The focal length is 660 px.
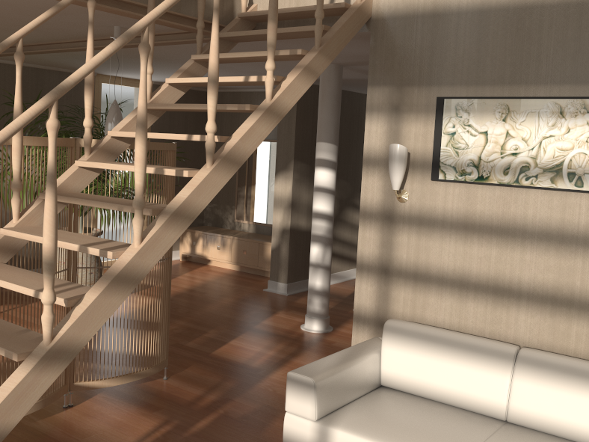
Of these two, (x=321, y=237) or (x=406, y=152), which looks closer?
(x=406, y=152)

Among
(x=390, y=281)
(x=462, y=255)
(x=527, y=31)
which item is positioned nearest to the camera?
(x=527, y=31)

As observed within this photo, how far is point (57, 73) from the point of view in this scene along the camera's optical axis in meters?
7.44

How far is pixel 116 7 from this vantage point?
389cm

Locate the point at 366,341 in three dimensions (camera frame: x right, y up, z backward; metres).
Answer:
(0.41, -0.69, -3.81)

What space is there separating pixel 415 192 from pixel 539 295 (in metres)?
0.91

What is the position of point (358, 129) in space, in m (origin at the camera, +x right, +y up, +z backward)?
(0.81, 1.15, -8.35)

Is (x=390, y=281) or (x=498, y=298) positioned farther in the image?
(x=390, y=281)

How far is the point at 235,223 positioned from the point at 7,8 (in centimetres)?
524

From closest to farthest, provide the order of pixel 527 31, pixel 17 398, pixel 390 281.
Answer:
pixel 17 398, pixel 527 31, pixel 390 281

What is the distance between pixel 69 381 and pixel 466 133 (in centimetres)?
280

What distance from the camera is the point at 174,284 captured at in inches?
302

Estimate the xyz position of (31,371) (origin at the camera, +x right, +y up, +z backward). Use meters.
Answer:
(-0.96, -0.55, -2.44)

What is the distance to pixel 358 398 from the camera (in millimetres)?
3484

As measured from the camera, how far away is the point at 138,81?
8.39 m

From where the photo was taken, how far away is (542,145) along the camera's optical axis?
11.6 feet

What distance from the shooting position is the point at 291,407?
3.23m

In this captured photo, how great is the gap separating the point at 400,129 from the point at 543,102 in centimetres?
85

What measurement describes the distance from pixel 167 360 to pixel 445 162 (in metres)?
2.32

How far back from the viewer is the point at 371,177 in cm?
417

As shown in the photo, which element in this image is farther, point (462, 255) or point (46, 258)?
point (462, 255)

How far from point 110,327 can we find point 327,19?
10.8 ft

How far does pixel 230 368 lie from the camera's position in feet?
16.2
